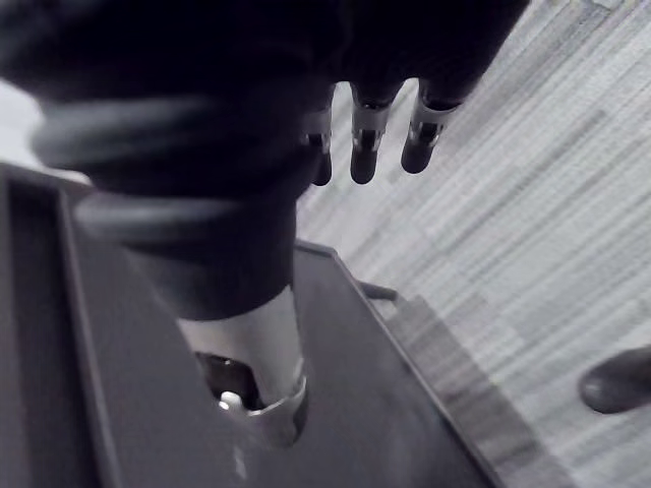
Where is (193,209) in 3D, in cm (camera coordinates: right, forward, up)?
(-2.0, 5.1, 0.7)

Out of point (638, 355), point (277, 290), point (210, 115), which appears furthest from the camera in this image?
point (638, 355)

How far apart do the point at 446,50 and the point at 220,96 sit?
0.07 meters

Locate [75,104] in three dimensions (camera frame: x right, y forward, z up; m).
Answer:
(-0.039, 0.049, 0.024)

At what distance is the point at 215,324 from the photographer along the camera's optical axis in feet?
0.21

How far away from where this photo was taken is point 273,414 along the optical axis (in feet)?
0.29

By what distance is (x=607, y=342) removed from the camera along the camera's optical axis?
1.560 feet

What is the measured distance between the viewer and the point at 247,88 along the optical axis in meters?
0.05

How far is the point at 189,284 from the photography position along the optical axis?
6.2 centimetres

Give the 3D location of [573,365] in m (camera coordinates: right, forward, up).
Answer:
(0.428, 0.506, -0.185)

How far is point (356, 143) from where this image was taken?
0.17 m

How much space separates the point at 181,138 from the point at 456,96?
4.07 inches

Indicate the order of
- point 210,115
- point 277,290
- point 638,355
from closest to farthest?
point 210,115 → point 277,290 → point 638,355

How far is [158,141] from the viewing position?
0.151ft

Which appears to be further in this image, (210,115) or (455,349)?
(455,349)

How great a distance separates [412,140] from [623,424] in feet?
2.13

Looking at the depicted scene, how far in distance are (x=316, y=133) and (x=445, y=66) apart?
0.06 m

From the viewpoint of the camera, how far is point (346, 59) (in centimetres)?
7.4

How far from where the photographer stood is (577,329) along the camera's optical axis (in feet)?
1.62

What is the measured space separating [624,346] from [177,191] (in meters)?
0.66

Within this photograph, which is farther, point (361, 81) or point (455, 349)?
point (455, 349)

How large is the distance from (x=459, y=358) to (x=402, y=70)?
0.66 m

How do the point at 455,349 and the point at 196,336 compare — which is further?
the point at 455,349
